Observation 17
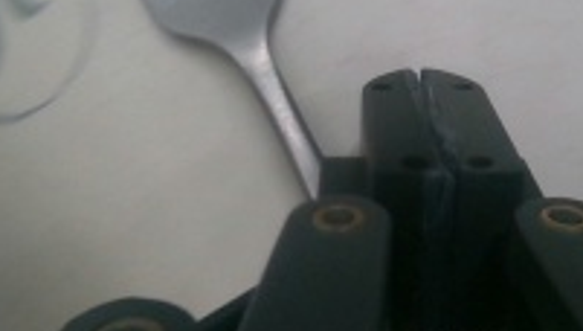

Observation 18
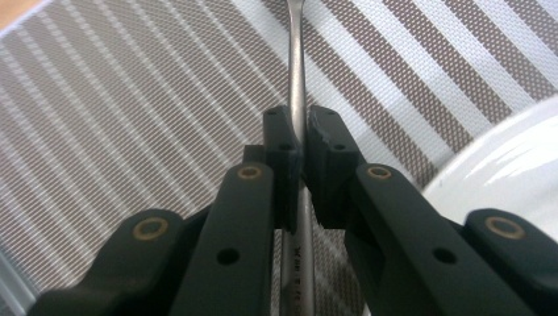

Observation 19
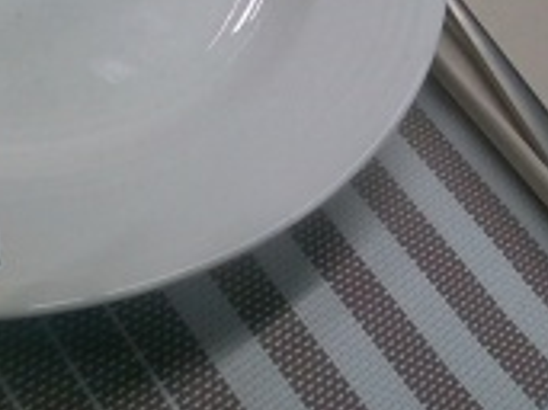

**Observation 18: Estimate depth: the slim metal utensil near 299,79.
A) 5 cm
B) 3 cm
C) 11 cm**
C

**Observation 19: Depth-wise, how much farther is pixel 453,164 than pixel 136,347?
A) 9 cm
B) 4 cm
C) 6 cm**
B

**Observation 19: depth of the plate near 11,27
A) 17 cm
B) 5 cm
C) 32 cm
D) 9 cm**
A

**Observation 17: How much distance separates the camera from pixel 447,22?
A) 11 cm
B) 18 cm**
A

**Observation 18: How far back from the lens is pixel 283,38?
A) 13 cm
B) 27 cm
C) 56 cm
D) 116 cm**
A

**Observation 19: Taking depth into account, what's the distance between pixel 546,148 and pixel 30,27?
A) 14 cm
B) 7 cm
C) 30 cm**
A

